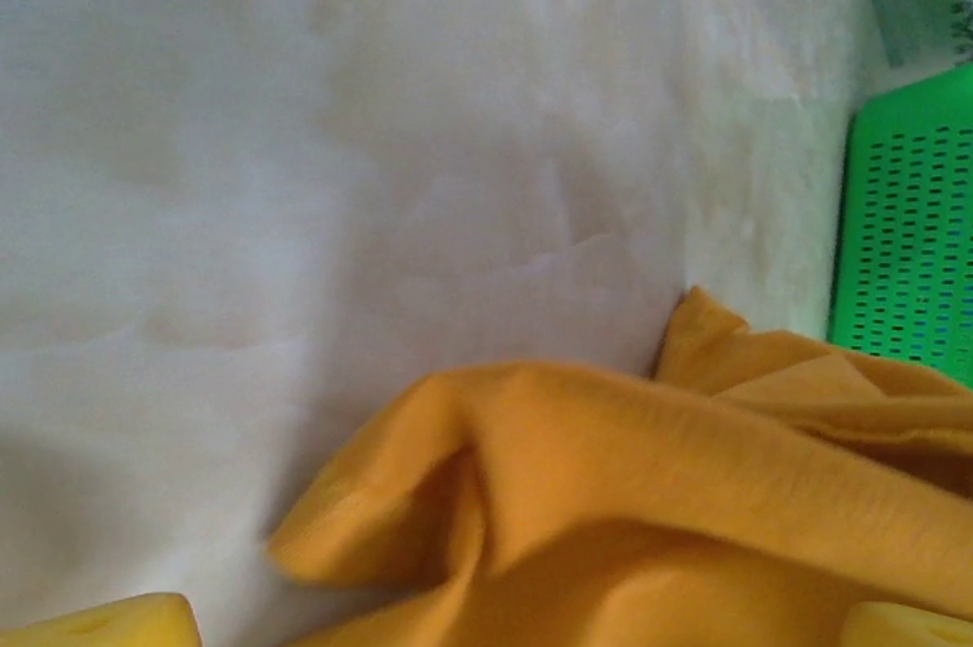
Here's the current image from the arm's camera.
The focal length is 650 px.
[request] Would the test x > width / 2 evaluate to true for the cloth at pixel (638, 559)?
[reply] yes
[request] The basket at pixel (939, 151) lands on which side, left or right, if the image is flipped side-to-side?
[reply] left
